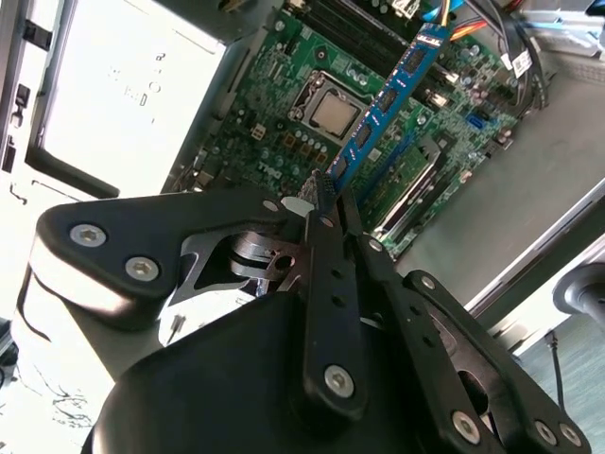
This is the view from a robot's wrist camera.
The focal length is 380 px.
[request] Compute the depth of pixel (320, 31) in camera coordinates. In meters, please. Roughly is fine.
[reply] ~0.32 meters.
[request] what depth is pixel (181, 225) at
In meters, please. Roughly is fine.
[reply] ~0.09 meters.
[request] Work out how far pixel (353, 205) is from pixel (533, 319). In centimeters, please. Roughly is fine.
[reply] ~48 centimeters.
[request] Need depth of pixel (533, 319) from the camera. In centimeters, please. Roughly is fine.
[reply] ~50 centimeters.
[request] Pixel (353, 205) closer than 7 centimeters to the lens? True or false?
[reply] False.
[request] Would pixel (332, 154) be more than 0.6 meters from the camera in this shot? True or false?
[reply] False.
